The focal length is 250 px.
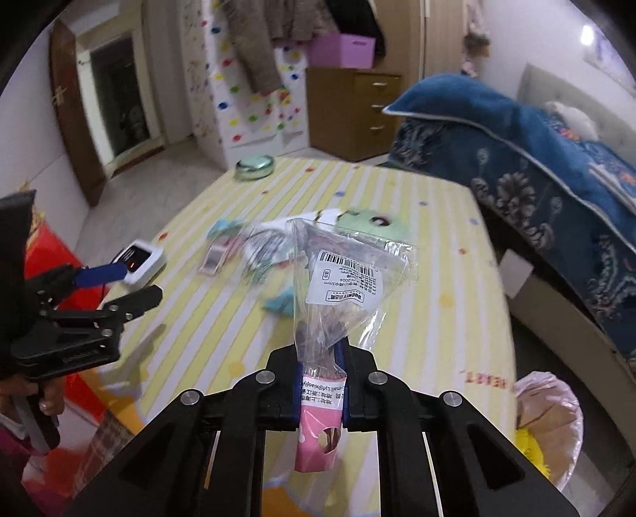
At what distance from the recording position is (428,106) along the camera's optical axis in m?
0.376

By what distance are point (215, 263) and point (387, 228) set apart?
0.189 meters

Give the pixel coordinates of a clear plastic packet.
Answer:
[341,286]

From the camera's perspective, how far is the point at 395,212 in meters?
0.305

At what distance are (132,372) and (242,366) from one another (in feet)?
0.371

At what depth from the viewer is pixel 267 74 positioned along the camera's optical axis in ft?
3.082

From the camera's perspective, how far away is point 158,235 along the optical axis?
29.5 centimetres

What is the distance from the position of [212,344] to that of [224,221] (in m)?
0.174

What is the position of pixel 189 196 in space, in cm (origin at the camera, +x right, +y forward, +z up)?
(-77.6, 124.8, 43.8)

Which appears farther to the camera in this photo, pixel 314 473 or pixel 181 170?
pixel 181 170

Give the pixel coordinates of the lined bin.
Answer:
[557, 401]

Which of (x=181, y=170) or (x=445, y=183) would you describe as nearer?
(x=445, y=183)

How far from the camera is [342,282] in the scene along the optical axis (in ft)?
0.356

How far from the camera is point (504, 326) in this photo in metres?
0.193

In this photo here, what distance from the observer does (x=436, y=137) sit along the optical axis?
44.7 centimetres

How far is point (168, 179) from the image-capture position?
4.849 feet

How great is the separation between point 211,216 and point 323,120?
136.9 centimetres

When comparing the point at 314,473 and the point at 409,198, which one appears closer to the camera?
the point at 314,473

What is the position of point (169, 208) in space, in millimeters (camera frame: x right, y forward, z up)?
(-871, 1183, 359)
